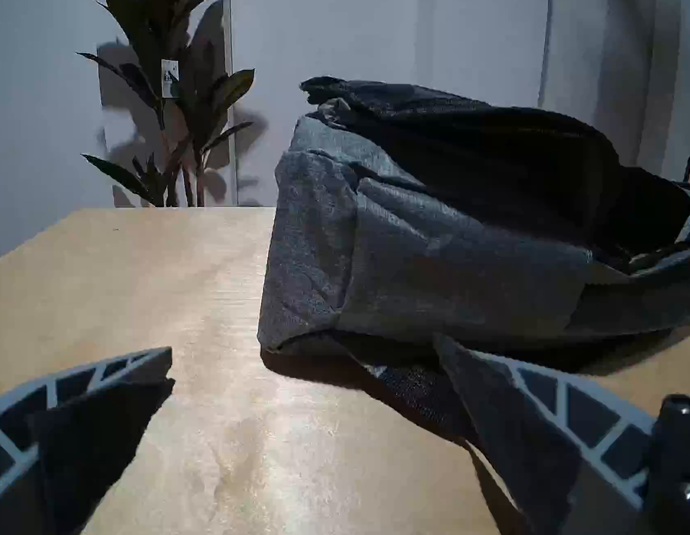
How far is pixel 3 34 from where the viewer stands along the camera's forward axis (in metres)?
1.313

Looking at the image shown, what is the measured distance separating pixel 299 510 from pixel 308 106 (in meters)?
1.701

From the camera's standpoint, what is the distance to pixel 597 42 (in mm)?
1722

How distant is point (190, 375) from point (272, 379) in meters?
0.058

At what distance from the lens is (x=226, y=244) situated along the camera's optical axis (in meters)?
0.484

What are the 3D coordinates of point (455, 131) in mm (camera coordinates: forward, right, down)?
(219, 63, -75)

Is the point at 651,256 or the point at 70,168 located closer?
the point at 651,256

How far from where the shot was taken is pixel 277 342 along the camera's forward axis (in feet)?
0.881

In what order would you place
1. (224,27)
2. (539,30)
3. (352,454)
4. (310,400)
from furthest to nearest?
(539,30) → (224,27) → (310,400) → (352,454)

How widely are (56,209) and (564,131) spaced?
208.2 cm

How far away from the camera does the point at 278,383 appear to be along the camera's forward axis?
26.7 cm

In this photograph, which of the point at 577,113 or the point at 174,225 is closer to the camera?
the point at 174,225

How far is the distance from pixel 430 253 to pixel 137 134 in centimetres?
158.9

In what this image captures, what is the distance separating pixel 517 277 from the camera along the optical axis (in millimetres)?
230

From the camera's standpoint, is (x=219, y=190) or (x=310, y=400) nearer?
(x=310, y=400)

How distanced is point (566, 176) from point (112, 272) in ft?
1.391

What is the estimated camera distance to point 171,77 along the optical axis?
1227mm

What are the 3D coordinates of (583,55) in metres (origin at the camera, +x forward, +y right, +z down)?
(1.741, 1.158, -0.999)

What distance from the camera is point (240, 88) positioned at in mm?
1366

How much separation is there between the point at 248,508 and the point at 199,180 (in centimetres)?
149.0

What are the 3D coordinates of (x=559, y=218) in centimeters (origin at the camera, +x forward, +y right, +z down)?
(24.3, 13.3, -2.9)

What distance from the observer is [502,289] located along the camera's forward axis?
234 millimetres

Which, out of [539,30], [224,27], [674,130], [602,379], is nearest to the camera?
[602,379]
